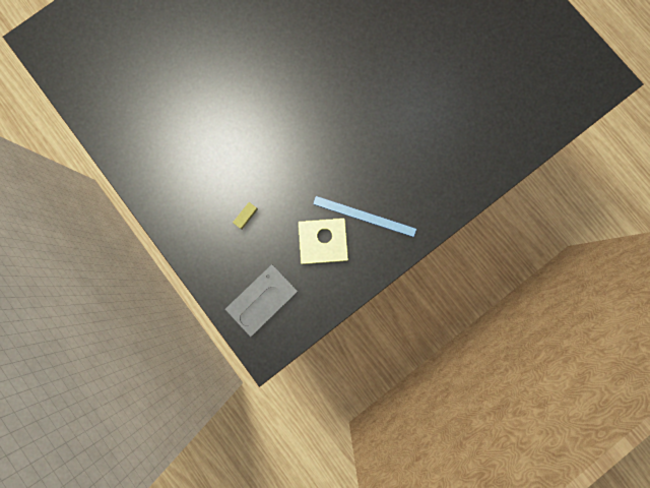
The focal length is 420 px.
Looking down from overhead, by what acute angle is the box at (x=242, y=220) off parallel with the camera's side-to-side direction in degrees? 53
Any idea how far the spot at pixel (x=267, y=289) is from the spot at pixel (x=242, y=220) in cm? 15.0
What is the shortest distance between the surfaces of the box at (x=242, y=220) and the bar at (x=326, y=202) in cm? 11.5
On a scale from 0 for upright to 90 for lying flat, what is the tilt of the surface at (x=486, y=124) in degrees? 90
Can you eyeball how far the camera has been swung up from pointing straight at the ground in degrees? 6
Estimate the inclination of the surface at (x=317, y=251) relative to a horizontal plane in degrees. 0
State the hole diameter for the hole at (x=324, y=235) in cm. 3.2
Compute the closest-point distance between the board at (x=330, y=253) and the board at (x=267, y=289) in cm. 4.4
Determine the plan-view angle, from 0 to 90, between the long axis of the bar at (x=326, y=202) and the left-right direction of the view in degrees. 18
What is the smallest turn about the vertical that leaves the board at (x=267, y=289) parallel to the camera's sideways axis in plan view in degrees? 44
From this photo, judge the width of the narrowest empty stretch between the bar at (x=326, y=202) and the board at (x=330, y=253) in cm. 1.0
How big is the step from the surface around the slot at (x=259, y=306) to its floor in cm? 0.5
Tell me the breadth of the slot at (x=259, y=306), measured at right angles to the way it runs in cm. 3.1
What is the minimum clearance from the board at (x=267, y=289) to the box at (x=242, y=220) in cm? 9.6
